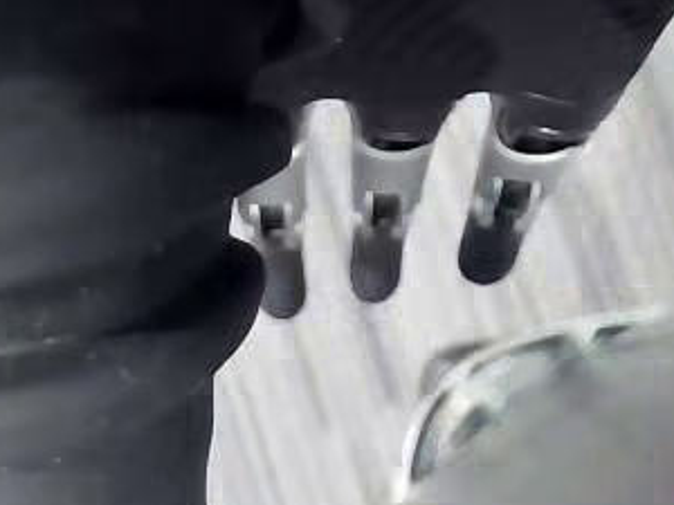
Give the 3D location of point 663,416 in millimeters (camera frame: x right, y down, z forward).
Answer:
(73, 36, 146)

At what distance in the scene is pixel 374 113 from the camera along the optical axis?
116 millimetres

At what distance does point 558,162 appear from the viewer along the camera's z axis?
0.168 m

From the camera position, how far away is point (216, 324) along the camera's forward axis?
0.063 meters

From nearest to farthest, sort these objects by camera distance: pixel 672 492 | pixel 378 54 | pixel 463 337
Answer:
pixel 378 54 < pixel 672 492 < pixel 463 337

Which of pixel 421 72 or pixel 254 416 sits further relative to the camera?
pixel 254 416

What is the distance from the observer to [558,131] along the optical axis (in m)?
0.140

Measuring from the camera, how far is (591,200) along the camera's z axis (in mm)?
576

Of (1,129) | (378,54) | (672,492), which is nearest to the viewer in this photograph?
(1,129)

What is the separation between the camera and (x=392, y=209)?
17.5 centimetres

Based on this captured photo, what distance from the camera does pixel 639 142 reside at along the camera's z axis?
22.48 inches

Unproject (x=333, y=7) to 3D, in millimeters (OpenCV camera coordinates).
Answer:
(0, -24, 70)

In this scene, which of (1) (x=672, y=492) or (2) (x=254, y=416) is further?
(2) (x=254, y=416)

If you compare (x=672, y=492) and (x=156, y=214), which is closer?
(x=156, y=214)

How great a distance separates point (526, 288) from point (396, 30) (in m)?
0.521

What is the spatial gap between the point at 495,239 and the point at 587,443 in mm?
72

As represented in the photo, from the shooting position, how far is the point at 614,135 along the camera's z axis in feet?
1.908

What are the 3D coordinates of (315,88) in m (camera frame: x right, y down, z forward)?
(-0.003, -0.023, 0.100)

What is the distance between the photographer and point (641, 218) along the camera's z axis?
1.842 feet

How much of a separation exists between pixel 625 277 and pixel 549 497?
462 mm

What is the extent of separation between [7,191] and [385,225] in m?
0.136

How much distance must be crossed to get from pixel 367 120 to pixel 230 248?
6.2cm
